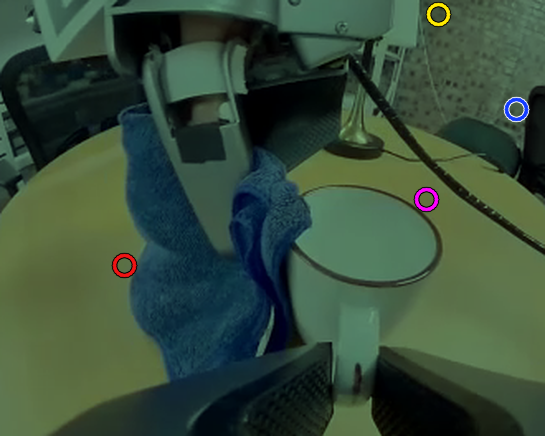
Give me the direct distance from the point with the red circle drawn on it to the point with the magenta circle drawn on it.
37.4 cm.
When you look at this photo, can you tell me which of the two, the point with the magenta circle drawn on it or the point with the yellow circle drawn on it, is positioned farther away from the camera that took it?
The point with the yellow circle drawn on it.
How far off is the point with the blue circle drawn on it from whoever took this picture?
128.9 cm.
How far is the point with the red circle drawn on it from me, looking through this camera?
22.9 cm.
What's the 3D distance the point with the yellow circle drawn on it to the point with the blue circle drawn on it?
101.7 cm.
